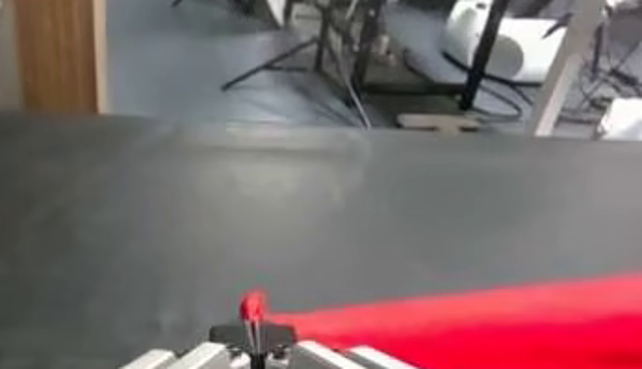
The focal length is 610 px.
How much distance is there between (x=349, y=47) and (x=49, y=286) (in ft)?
7.428

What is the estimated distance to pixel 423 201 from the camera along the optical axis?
0.466m

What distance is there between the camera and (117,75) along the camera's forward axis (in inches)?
96.12

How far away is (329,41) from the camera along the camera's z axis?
240.0 centimetres

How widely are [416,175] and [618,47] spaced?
357.1 centimetres

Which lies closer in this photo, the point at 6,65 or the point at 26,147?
the point at 26,147

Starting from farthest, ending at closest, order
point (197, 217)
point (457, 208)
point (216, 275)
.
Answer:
1. point (457, 208)
2. point (197, 217)
3. point (216, 275)

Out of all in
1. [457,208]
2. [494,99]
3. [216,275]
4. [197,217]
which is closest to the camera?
[216,275]

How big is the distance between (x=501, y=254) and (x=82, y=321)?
0.903ft

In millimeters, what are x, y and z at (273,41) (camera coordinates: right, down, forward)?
(-237, -695, 2976)

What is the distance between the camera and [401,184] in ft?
1.575

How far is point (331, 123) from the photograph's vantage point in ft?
7.720

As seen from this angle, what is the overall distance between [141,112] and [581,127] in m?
1.790

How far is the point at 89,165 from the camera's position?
0.421m

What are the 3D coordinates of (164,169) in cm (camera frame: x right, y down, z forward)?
(-11.5, -1.1, 43.6)

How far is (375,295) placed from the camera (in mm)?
371

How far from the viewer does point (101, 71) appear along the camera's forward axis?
35.53 inches

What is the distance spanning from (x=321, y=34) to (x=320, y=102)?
0.291m

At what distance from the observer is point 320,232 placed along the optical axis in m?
0.410

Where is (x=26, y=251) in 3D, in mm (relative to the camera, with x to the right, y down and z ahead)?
(-173, 39, 339)

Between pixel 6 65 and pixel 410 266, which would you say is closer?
pixel 410 266

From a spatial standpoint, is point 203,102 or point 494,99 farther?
point 494,99

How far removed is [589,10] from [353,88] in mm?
925
